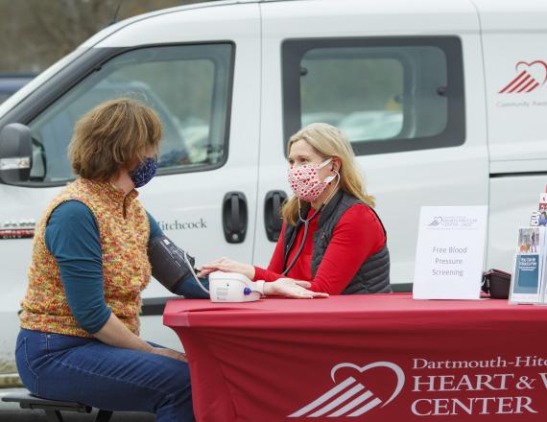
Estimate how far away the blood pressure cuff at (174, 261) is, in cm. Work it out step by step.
Endpoints: (149, 242), (193, 276)
Real span: about 19.7 cm
Span in the image = sqrt((193 - 149)^2 + (276 - 242)^2) = 56 px
Focal length: about 1740 px
Depth = focal length * real span / span in the image = 1740 * 19.7 / 56 = 612.1 cm
